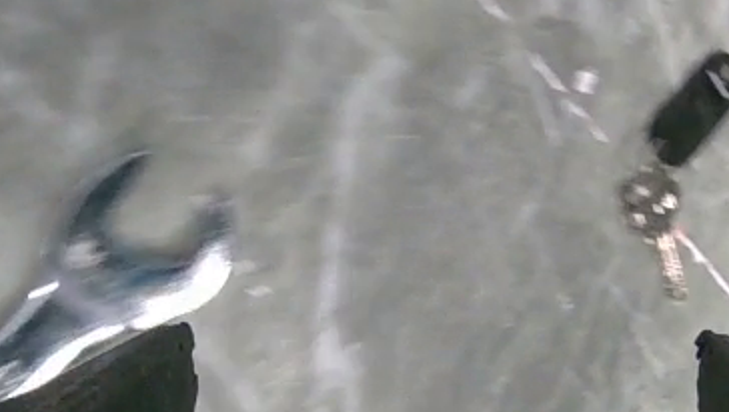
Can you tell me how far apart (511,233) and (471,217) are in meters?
0.016

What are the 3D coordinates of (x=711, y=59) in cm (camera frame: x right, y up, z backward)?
(12.5, 5.3, -30.0)

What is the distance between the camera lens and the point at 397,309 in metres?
0.269

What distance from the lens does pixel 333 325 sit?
26.2 cm

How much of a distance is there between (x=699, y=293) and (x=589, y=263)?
0.179 ft

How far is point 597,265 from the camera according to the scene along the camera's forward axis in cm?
29.5

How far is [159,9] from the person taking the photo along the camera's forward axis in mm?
233

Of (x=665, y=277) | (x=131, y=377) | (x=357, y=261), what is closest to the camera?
(x=131, y=377)

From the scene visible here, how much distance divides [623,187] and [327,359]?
0.118m

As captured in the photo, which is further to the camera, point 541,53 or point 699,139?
point 699,139

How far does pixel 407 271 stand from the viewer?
269 mm

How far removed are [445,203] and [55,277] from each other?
4.43 inches

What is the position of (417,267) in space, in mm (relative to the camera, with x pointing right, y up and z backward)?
(17, -19, -270)

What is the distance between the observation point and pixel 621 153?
29.1 cm

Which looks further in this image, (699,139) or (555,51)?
(699,139)

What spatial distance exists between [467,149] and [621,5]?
0.242 feet

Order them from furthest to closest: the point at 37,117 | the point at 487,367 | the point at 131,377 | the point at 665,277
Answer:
1. the point at 665,277
2. the point at 487,367
3. the point at 37,117
4. the point at 131,377

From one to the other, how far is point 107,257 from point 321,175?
6.2 centimetres

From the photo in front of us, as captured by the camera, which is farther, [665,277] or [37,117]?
[665,277]

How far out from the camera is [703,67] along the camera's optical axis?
0.299 meters

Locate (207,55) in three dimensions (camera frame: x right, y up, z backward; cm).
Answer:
(-4.1, 4.0, -23.9)

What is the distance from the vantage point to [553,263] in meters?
0.288

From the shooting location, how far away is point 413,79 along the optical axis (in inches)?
10.24
